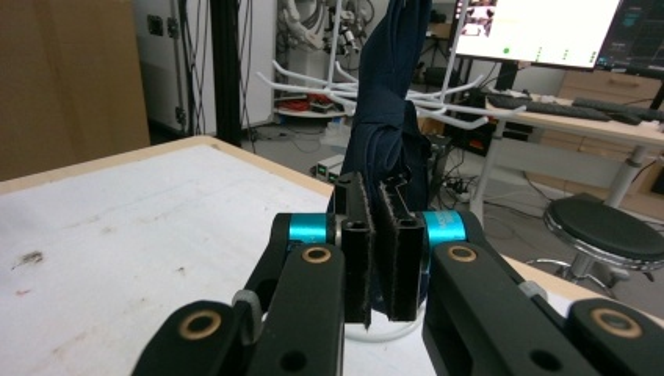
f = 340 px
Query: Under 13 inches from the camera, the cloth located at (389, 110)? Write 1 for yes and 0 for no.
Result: 1
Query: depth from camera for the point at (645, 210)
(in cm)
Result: 202.6 centimeters
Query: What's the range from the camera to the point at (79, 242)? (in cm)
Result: 39.1 centimeters
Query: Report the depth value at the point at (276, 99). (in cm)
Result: 304.3 centimeters
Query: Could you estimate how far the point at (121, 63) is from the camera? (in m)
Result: 1.790 meters
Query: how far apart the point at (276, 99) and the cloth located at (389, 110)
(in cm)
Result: 304.6 centimeters
